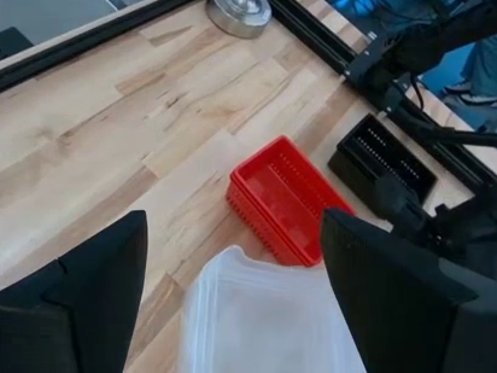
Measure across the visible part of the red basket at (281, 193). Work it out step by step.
Real span: about 12.6 cm
Opposite edges: (256, 234), (321, 176)
Apparent span = sqrt((321 - 256)^2 + (234 - 176)^2) = 87 px
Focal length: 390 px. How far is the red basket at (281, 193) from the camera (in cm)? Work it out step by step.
Distance = focal length * real span / apparent span = 390 * 12.6 / 87 = 56.5 cm
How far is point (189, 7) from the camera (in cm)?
74.4
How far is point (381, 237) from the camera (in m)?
0.086
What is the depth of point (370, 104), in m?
0.795
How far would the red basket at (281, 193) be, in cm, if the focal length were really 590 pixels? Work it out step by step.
Distance = focal length * real span / apparent span = 590 * 12.6 / 87 = 85.4 cm
